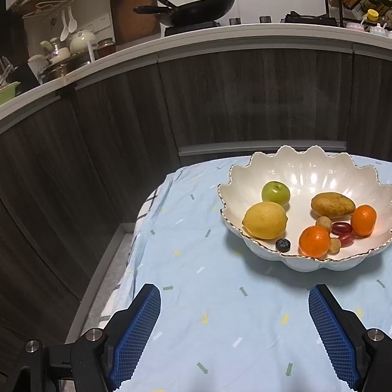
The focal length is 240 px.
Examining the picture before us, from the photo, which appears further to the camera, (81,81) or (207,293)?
(81,81)

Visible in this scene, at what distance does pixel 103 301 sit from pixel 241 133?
822mm

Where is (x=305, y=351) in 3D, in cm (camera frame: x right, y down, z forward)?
(11.4, 16.6, 19.6)

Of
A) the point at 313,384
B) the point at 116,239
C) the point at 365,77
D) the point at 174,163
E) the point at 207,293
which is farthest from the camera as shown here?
the point at 116,239

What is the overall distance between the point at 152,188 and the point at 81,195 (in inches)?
11.37

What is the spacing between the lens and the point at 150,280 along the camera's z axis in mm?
322

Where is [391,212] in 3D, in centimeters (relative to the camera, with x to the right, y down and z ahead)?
(28.2, 1.6, 26.2)

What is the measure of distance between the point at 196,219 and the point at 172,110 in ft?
1.540

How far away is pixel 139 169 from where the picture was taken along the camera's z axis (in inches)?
35.73

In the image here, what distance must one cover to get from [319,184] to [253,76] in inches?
16.06

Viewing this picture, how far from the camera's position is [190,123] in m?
0.765

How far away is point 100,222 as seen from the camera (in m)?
0.965

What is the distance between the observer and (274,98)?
65.6cm

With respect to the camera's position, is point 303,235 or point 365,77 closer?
point 303,235

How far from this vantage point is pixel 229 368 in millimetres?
202

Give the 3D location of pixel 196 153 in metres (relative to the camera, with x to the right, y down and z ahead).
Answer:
(0.000, -0.148, 0.816)

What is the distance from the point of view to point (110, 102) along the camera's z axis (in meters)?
0.757

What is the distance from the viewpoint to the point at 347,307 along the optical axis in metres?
0.222

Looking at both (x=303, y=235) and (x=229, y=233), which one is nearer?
(x=303, y=235)

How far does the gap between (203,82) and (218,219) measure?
0.471 m

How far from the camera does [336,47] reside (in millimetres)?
504

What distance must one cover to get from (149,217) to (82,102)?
2.027ft

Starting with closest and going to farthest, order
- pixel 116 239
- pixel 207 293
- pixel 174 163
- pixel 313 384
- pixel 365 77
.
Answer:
pixel 313 384 → pixel 207 293 → pixel 365 77 → pixel 174 163 → pixel 116 239
